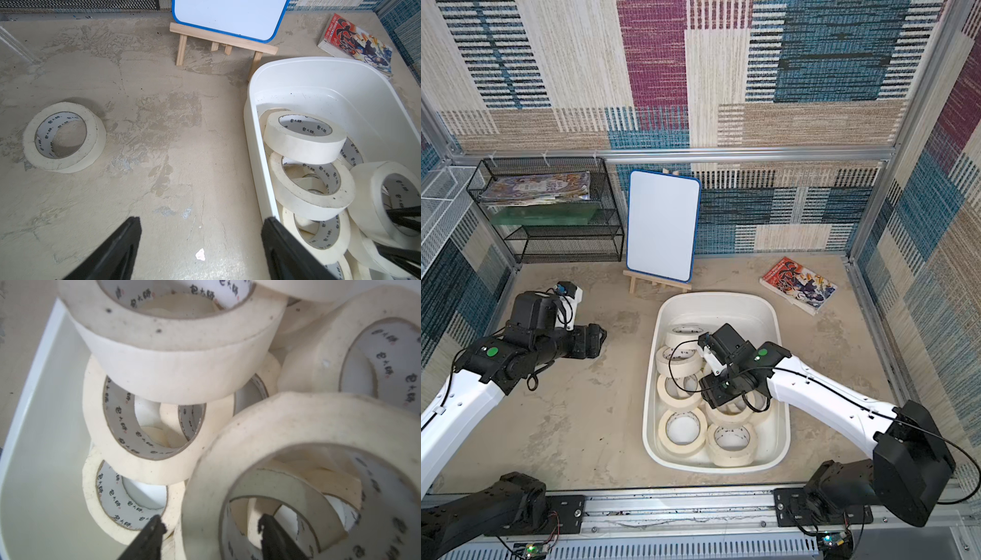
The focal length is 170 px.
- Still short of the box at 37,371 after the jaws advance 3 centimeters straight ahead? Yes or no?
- yes
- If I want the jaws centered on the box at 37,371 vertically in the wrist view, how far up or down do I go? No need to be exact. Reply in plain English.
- 7 centimeters up in the tool frame.
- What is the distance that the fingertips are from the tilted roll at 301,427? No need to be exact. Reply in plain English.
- My estimate: 7 centimeters.
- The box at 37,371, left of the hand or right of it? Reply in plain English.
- Left, as far as I can tell.
